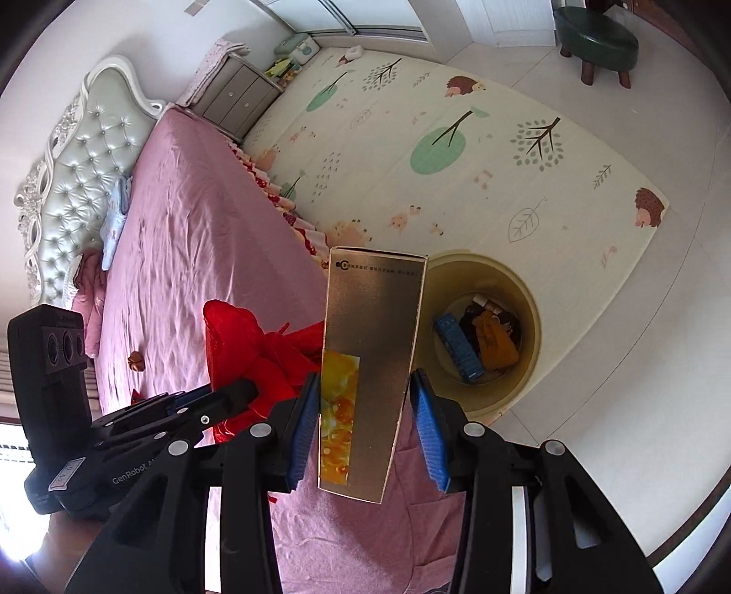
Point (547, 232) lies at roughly 60 cm from the camera.
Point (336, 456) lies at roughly 12 cm from the camera.
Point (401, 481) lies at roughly 27 cm from the camera.
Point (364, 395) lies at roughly 11 cm from the camera.
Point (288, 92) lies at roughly 127 cm from the camera.
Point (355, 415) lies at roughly 11 cm from the camera.
